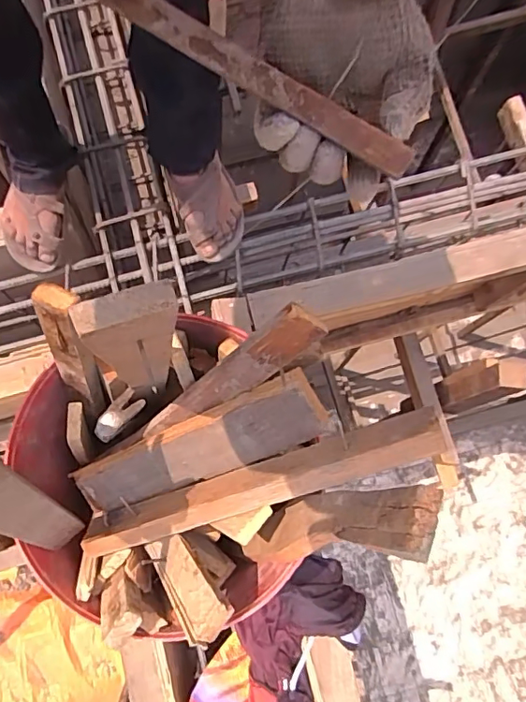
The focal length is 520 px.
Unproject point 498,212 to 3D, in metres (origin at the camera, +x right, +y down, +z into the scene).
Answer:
(0.594, -0.345, 1.459)

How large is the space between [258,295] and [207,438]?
48.9cm

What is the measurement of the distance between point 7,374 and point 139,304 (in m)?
0.68

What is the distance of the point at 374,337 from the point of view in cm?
134.1

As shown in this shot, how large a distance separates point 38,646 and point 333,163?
2279 mm

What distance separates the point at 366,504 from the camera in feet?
1.13

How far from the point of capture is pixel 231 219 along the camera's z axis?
37.70 inches

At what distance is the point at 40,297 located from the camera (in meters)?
0.38

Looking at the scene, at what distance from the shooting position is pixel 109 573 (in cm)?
48.4

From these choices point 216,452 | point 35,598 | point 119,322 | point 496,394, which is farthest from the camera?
point 35,598

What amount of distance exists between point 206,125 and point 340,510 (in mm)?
698

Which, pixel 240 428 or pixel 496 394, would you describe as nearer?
pixel 240 428

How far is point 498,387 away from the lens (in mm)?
1104

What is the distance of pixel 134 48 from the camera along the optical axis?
2.471 ft

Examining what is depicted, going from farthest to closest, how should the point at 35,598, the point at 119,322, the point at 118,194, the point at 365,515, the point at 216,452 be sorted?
the point at 35,598, the point at 118,194, the point at 216,452, the point at 365,515, the point at 119,322

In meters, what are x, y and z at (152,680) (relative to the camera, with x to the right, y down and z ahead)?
(-0.170, 0.506, 0.738)

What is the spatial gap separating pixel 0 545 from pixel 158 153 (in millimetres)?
903

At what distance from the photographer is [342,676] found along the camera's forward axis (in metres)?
0.77

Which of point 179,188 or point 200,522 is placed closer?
point 200,522

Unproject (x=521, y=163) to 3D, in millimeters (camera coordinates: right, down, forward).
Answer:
(641, -461, 1453)

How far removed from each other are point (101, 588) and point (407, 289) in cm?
69.2

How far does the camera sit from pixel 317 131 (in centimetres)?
38.6

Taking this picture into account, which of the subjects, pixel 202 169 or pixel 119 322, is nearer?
pixel 119 322
